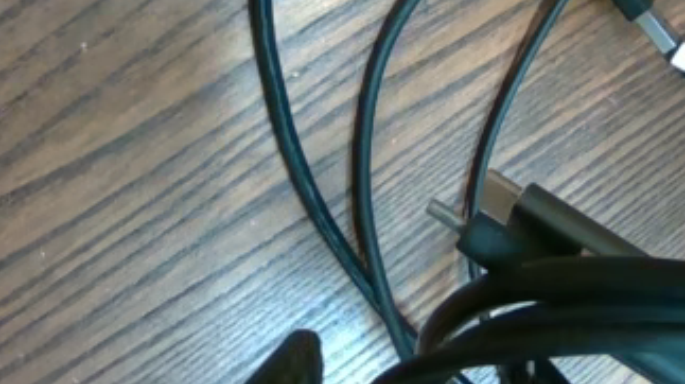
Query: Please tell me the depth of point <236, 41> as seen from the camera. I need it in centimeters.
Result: I'd estimate 16.2cm.
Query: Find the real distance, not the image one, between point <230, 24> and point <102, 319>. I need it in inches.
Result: Best guess: 3.0in.
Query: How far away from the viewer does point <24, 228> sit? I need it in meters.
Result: Roughly 0.164m.
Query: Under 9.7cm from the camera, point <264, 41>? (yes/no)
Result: No
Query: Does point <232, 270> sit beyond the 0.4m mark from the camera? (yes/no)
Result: No
